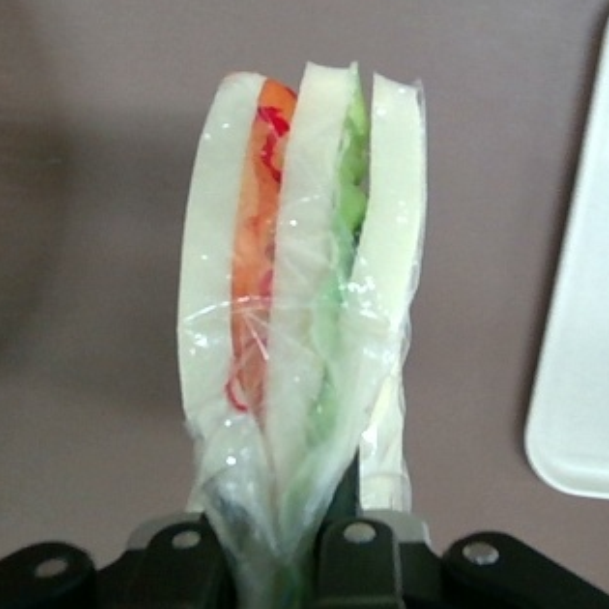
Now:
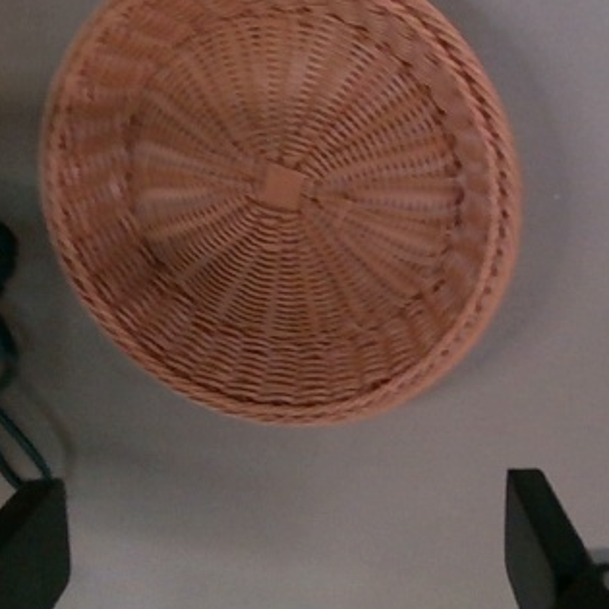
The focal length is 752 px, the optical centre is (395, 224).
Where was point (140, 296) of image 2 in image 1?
out of view
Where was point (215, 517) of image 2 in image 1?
out of view
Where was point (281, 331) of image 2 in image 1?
out of view
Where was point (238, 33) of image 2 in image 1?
out of view
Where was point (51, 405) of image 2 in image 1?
out of view
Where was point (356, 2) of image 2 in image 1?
out of view
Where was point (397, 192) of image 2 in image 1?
out of view
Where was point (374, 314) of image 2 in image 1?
out of view
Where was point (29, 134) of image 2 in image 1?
out of view
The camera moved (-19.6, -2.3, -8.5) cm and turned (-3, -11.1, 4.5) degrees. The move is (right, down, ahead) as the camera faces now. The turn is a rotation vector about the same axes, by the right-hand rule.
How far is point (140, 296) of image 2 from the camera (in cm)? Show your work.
Match in image 1: out of view, so can't triangulate
Estimated depth: about 49.3 cm
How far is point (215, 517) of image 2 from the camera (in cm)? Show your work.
Match in image 1: out of view, so can't triangulate
Estimated depth: about 57.4 cm
